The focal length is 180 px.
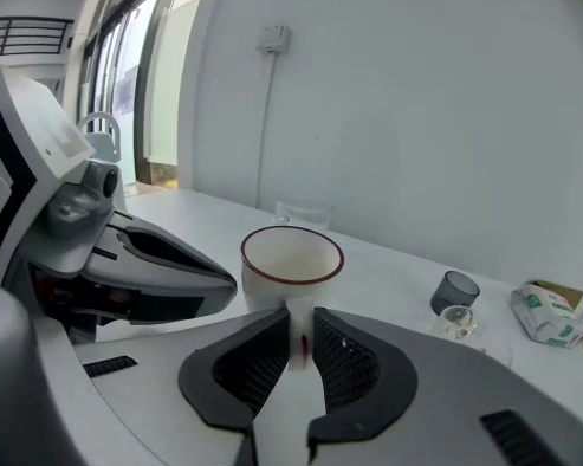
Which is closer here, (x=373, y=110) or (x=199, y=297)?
(x=199, y=297)

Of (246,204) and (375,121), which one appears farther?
(246,204)

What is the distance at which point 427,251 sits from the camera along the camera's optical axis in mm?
435

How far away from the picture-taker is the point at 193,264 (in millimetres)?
131

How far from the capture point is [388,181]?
0.412 meters

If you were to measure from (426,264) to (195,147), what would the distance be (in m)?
0.787

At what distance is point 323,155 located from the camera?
0.450m

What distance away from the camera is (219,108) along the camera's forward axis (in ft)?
1.633

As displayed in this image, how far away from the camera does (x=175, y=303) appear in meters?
0.093

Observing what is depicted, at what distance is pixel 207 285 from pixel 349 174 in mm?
436

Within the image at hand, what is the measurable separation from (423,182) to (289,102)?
423 millimetres

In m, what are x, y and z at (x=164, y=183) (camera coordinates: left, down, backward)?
(1.055, -0.394, -1.282)

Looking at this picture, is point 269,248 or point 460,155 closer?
point 269,248

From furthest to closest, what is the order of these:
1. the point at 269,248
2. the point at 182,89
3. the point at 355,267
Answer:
1. the point at 182,89
2. the point at 355,267
3. the point at 269,248

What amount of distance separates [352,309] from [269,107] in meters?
0.540

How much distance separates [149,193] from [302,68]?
0.609m

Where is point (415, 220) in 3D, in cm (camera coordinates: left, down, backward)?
(-33.4, -3.1, -42.0)

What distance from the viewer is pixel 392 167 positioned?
396 mm

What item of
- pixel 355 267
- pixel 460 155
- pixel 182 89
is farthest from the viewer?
pixel 182 89

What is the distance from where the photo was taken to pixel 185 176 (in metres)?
0.622

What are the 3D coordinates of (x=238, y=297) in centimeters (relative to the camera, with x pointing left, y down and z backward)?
(6.3, 7.6, -20.1)

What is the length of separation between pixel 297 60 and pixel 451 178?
519 millimetres

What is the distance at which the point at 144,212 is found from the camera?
372 mm
